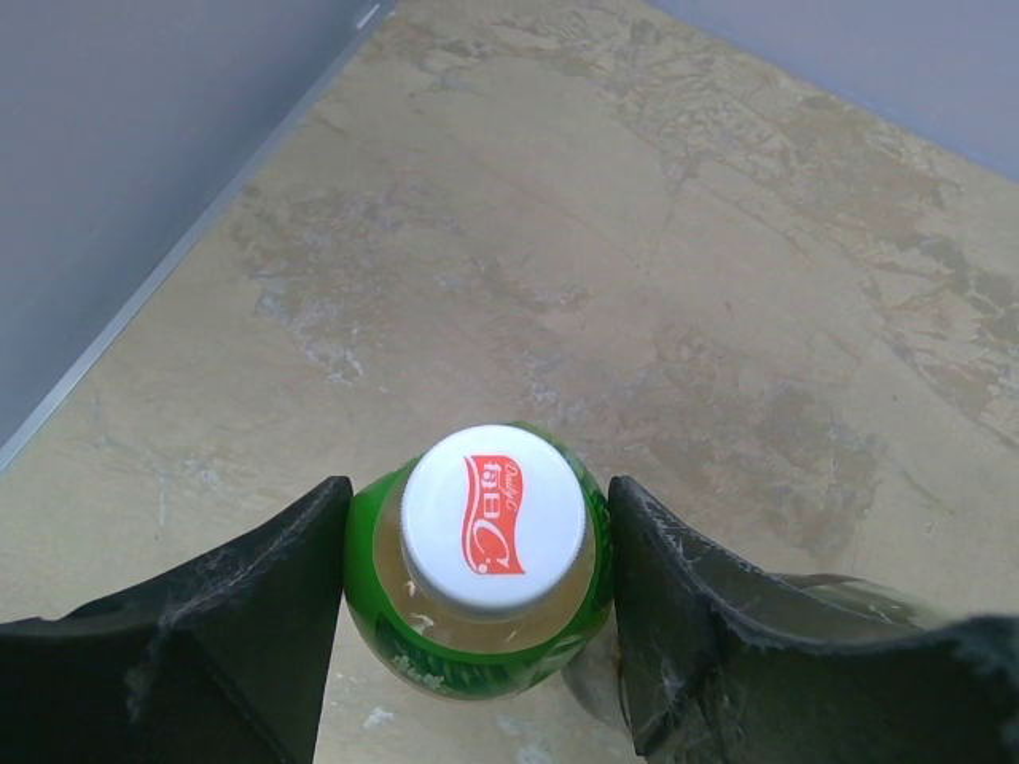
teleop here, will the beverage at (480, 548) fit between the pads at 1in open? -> no
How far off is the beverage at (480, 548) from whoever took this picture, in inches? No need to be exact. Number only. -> 4
